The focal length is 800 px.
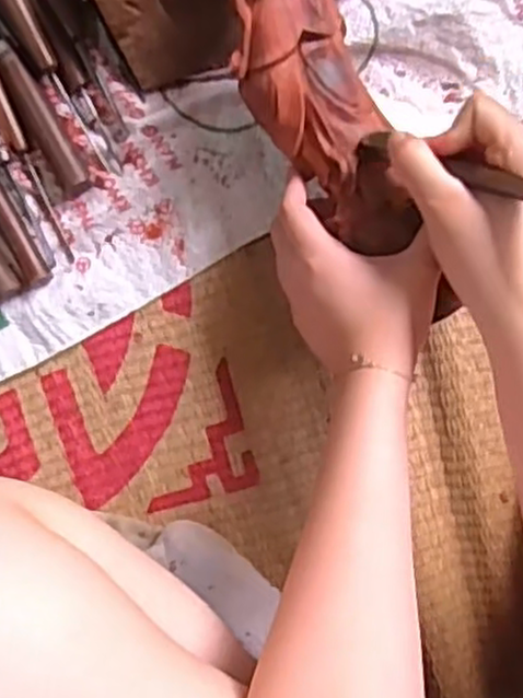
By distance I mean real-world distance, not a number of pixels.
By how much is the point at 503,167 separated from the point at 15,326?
0.34 meters

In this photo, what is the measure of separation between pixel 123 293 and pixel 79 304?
0.104ft

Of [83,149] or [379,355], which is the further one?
[83,149]

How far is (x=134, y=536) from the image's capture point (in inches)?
22.47

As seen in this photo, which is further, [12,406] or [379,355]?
[12,406]

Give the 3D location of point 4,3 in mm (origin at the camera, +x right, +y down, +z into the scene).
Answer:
(-167, -223, 548)

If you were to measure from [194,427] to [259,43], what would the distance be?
0.836 feet

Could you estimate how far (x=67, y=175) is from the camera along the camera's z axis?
1.805ft

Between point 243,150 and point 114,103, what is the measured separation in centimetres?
9.2

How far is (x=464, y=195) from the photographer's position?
0.42 meters

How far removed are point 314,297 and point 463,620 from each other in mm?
265

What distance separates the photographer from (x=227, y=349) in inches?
22.41

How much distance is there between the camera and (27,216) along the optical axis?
569 millimetres

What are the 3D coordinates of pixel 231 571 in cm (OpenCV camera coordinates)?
(-2.1, 15.5, 54.4)

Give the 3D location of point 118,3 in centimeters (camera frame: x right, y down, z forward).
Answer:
(-8.8, -21.0, 51.6)

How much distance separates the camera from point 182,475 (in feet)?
1.90

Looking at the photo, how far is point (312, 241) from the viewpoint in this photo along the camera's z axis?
0.47m

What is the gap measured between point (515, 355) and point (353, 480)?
0.10 meters

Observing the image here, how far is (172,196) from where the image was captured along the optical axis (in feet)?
1.85

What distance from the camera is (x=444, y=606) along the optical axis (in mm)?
550

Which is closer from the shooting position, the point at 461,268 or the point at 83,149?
the point at 461,268
